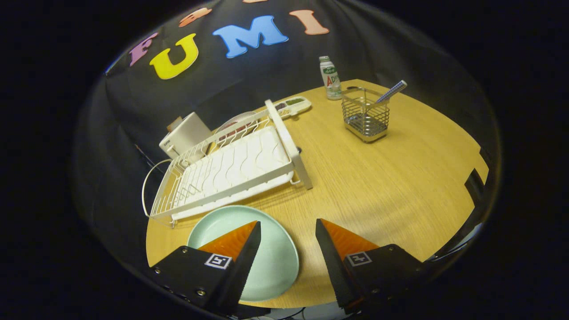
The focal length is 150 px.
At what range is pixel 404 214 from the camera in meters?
0.137

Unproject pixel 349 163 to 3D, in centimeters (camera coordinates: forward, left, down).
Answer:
(24.2, -10.8, -0.5)

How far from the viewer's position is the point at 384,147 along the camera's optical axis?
0.236 metres

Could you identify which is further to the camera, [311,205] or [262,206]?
[262,206]

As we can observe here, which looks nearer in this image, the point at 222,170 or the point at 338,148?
the point at 338,148

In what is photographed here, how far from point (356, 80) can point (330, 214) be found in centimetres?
80.2

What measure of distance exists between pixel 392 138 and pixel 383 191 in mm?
153

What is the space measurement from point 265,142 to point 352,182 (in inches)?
10.06

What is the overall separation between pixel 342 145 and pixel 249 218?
23.6 centimetres

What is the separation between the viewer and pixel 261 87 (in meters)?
0.660

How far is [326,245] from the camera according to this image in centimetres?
9.9

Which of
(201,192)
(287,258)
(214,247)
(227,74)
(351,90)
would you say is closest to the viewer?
(214,247)

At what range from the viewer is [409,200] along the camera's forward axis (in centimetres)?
14.8

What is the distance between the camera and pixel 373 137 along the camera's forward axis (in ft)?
0.811

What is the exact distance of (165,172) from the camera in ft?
2.553

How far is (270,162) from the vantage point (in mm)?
314

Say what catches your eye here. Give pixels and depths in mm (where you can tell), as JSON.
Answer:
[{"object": "light wooden table", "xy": [378, 177], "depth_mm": 198}, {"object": "metal wire basket", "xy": [365, 117]}, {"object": "pale green round plate", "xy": [271, 258], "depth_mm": 158}, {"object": "white wire dish rack", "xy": [230, 170]}, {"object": "blue checked handle", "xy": [391, 92], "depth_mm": 171}, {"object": "small white bottle", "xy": [330, 78], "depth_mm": 379}]

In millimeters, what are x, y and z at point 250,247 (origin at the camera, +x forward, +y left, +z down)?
(97, 30, 75)
